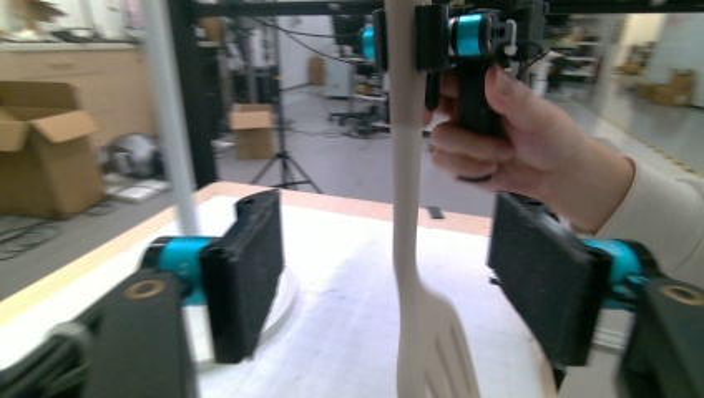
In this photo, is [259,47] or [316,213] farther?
[259,47]

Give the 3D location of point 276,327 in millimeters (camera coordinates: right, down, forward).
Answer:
(-74, 126, 352)

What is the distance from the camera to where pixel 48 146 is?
5.792ft

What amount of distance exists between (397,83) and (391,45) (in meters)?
0.015

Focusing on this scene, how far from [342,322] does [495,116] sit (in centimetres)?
24.8

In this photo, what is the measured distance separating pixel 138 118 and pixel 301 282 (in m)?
3.059

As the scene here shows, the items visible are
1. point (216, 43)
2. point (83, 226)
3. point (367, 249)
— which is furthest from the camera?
point (216, 43)

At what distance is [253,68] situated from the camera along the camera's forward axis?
355.3cm

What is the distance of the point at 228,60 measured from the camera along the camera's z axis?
3518 mm

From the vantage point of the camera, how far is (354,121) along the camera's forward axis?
386.2 centimetres

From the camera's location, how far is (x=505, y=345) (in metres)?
0.345

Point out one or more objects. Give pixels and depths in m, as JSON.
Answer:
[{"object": "spatula", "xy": [405, 249], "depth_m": 0.170}]

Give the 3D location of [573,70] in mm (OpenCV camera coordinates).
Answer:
(2993, -1742, 4835)

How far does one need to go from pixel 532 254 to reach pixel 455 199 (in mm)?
2260

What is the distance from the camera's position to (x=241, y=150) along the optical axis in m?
2.853

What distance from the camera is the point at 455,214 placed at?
629 mm

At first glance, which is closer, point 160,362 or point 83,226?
point 160,362

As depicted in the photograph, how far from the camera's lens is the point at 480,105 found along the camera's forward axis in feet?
0.770
